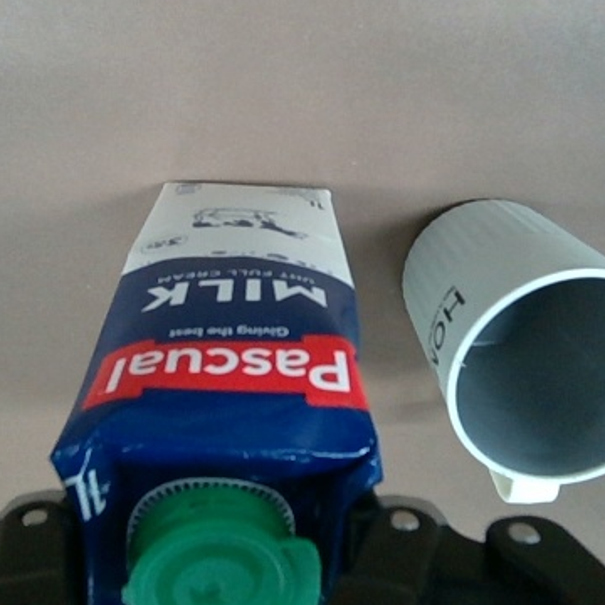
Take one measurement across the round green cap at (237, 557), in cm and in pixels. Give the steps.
True span ~ 3.4 cm
Edges: (128, 557), (318, 557)
Span in pixels = 318 - 128 = 190 px
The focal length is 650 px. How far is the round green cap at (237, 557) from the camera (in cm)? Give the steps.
Depth = focal length * true span / span in pixels = 650 * 3.4 / 190 = 11.6 cm
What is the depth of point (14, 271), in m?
0.307
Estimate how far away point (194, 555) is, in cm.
11.1
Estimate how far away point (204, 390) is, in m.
0.129
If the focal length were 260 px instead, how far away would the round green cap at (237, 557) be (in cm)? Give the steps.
Depth = focal length * true span / span in pixels = 260 * 3.4 / 190 = 4.7 cm
